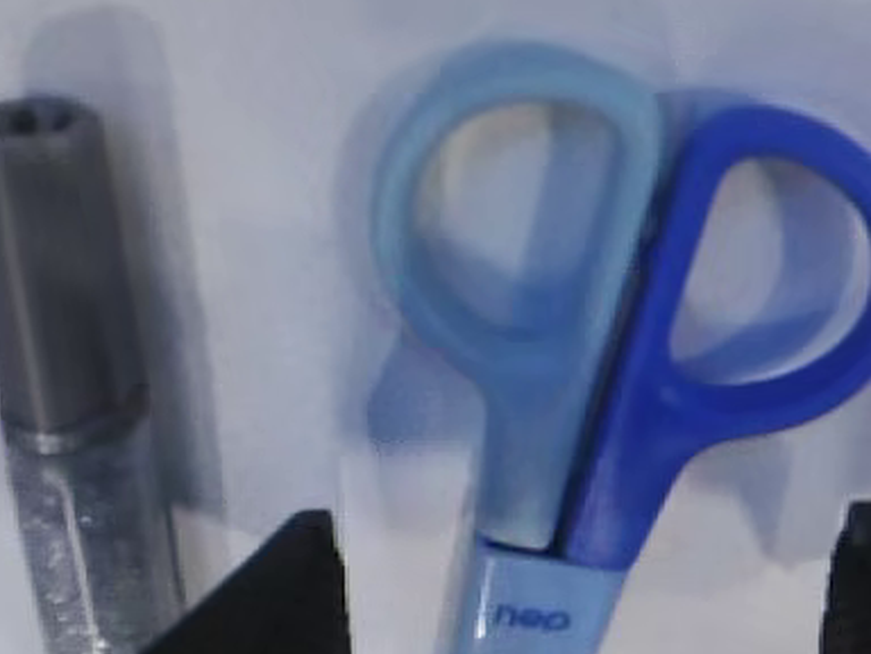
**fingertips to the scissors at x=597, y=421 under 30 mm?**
Yes.

